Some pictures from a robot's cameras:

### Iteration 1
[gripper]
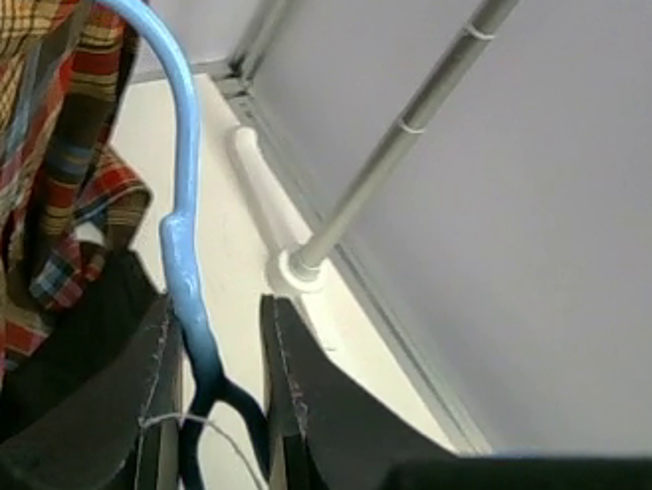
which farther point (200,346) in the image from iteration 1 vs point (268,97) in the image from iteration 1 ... Point (268,97) in the image from iteration 1.
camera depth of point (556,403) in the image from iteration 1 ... 78.4 cm.

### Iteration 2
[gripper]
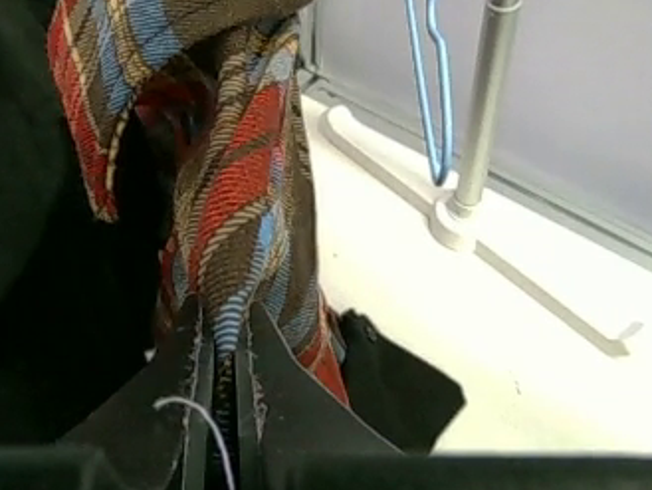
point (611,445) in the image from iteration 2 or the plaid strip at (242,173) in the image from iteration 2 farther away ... Point (611,445) in the image from iteration 2.

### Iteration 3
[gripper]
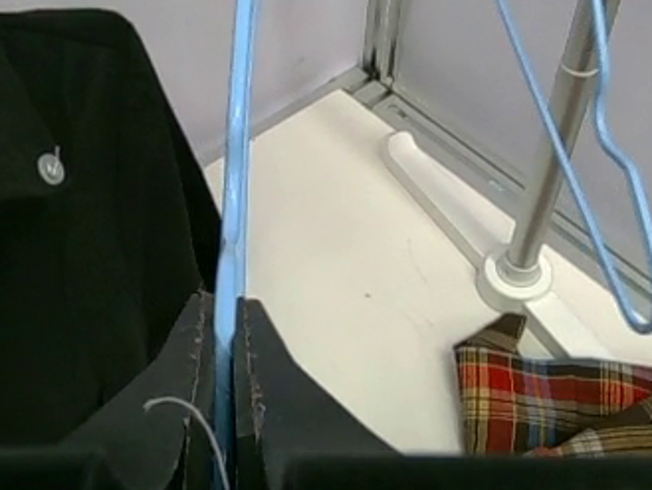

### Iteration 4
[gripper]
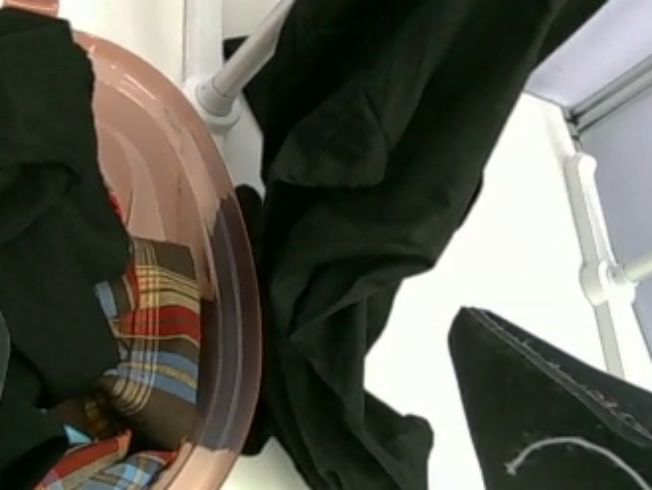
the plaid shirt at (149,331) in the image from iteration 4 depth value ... 43.6 cm.
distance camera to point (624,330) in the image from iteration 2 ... 65.8 cm.
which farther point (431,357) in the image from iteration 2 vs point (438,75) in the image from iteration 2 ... Point (438,75) in the image from iteration 2.
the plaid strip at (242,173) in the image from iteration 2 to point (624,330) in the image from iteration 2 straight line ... 59.0 cm.
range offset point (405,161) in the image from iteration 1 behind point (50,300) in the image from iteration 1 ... 23.5 cm.
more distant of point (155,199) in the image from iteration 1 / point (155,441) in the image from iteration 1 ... Point (155,199) in the image from iteration 1.
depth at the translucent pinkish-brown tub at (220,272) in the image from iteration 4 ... 48.6 cm.
